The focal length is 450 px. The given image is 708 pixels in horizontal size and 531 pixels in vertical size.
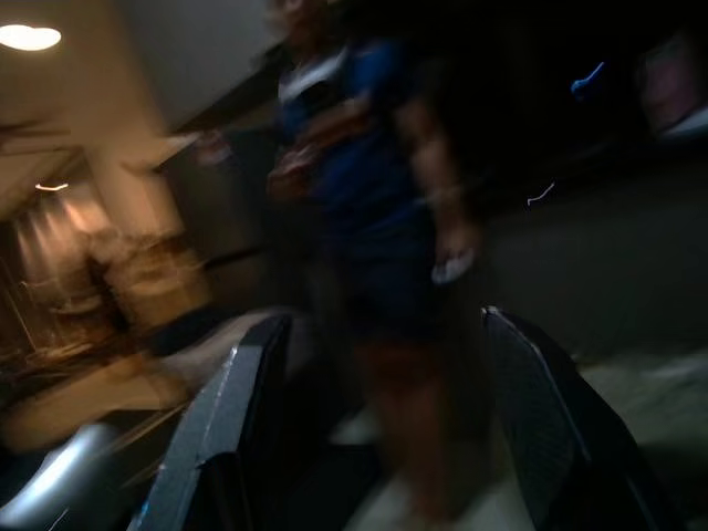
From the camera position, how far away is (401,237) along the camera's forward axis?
40.45 inches

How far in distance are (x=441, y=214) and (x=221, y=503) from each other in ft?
3.173

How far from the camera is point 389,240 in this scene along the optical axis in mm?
1039

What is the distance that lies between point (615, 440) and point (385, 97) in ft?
3.261

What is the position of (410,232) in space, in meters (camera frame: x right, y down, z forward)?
(0.129, -0.056, 1.020)

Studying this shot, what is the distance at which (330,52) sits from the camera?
1.051 meters

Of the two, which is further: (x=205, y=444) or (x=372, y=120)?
(x=372, y=120)

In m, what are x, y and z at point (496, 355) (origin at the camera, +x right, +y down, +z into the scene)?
(0.032, 0.022, 0.100)

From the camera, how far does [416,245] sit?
1.023m

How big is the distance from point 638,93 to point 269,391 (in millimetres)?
1142

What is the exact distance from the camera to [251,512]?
6.9 centimetres

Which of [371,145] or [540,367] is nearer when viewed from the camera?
[540,367]

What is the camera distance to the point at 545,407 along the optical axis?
77mm

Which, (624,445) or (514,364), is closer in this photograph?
(624,445)

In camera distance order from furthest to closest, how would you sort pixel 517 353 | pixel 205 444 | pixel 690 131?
pixel 690 131 → pixel 517 353 → pixel 205 444

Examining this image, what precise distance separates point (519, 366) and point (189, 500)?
0.063 meters

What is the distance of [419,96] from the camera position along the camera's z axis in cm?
98.5

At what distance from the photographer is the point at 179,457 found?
65 millimetres

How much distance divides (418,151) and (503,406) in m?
0.955

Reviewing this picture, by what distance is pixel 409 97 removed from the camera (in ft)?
3.223

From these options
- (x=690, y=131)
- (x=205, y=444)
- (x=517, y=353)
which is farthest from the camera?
(x=690, y=131)

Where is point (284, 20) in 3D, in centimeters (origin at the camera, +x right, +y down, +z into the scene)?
(-16.9, -57.4, 107.5)

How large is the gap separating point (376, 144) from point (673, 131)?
2.035 ft
